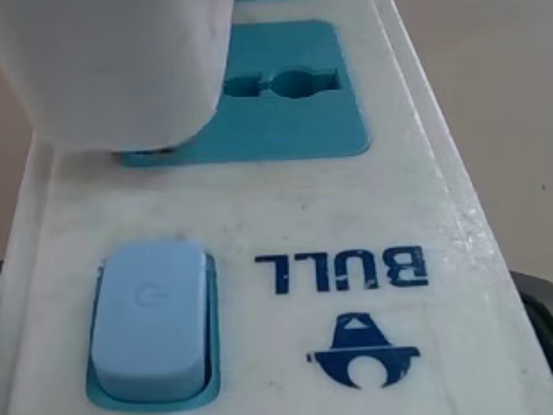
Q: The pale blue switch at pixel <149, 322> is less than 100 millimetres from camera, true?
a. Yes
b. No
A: a.
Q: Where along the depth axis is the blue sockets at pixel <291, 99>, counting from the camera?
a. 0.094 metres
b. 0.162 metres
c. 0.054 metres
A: a.
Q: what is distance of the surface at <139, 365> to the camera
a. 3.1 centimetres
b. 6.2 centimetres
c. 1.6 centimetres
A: b.
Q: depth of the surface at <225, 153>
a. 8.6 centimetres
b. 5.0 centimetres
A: a.
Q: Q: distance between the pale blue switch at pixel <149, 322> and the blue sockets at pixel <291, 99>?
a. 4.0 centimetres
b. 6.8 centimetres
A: a.
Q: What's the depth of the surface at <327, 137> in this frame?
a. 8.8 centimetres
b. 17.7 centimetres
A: a.
